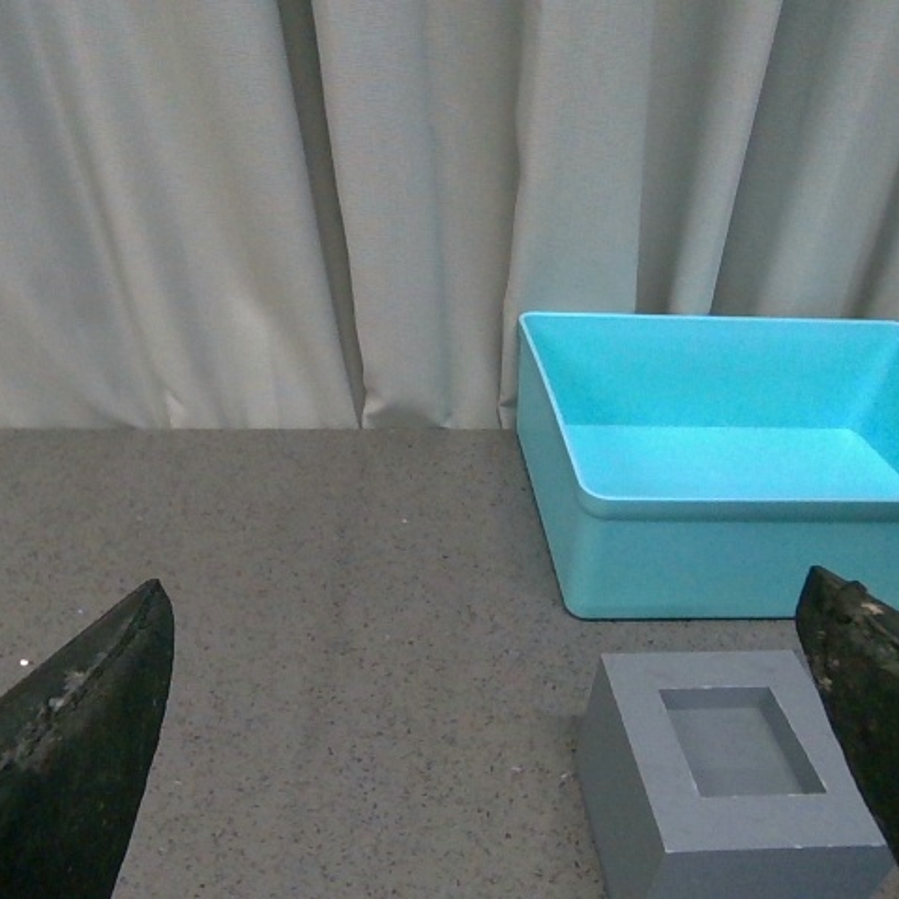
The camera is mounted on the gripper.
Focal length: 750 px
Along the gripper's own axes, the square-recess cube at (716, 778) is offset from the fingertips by 11.7 cm to the right, 19.8 cm down and 12.0 cm forward.
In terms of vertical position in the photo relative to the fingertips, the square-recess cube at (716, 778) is further down.
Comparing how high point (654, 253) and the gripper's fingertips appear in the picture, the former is higher.
